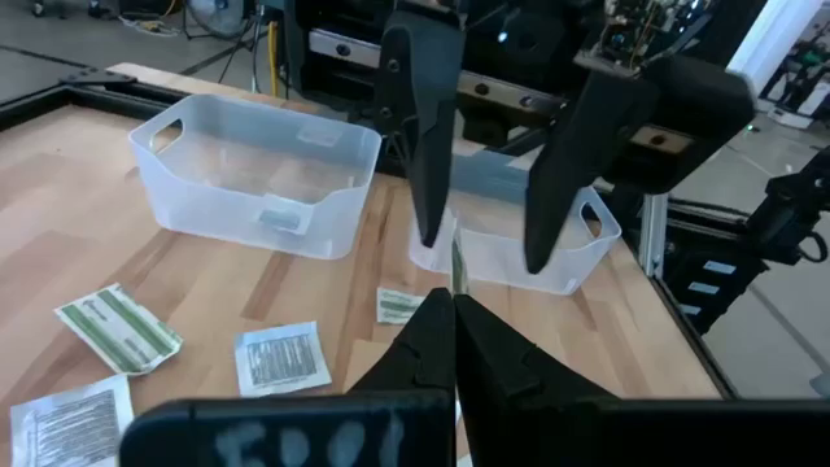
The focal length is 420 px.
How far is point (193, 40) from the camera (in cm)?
335.8
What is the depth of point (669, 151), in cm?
18.5
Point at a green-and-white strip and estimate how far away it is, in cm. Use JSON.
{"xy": [134, 341], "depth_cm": 27.4}
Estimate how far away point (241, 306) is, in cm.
32.0
